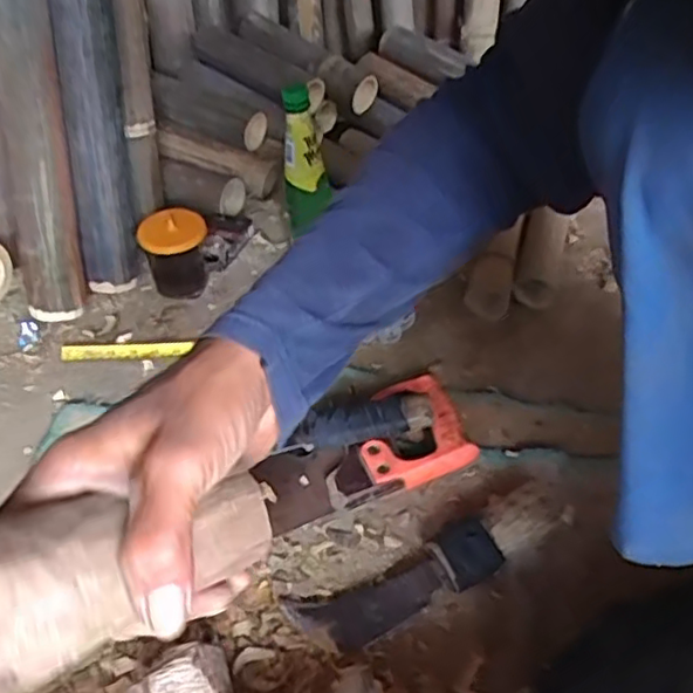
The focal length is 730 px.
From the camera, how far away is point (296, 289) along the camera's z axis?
0.346 meters

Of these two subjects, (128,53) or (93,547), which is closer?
(93,547)

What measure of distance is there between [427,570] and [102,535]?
37.9 centimetres

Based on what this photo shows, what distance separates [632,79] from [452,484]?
19.05 inches

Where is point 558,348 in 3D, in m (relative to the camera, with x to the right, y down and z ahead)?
(0.237, 0.002, 0.813)

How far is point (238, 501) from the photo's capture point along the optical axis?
0.315 metres

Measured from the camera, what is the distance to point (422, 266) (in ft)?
1.265

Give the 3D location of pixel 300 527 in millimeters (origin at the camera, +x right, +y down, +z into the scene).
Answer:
(-41, 161, 648)

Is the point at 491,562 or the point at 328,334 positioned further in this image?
the point at 491,562

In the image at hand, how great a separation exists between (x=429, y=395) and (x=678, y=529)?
374mm

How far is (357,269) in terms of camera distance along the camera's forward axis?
0.361 m

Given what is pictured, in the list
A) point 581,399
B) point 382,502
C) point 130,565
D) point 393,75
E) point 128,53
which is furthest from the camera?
point 393,75

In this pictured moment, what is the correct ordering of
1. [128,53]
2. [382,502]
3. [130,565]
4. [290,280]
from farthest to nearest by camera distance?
[128,53] > [382,502] > [290,280] > [130,565]

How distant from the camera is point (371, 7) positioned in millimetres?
1080

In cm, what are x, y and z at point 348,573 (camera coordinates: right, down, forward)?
(0.1, 19.2, 61.9)

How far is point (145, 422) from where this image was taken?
0.300 meters

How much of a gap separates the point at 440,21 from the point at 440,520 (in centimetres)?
72.9

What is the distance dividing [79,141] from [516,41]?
1.821 ft

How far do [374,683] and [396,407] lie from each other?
0.786 ft

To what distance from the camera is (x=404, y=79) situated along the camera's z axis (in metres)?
1.004

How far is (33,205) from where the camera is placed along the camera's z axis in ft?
2.587

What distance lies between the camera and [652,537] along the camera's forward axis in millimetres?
342

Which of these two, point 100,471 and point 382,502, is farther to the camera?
point 382,502
